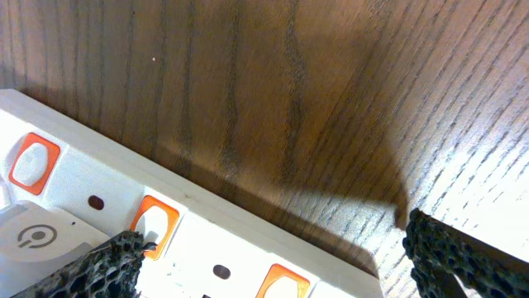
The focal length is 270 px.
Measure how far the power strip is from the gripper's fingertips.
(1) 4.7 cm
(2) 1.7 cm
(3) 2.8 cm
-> 2
